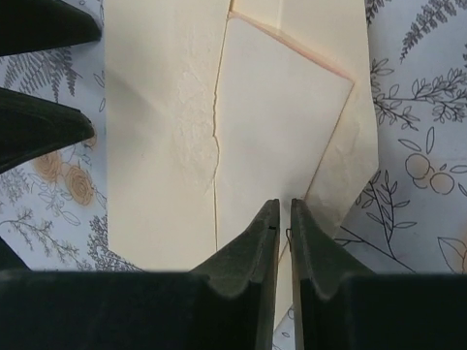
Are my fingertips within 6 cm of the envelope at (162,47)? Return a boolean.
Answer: False
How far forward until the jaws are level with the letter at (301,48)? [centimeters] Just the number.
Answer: 4.9
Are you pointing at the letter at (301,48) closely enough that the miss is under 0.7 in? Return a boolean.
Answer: False
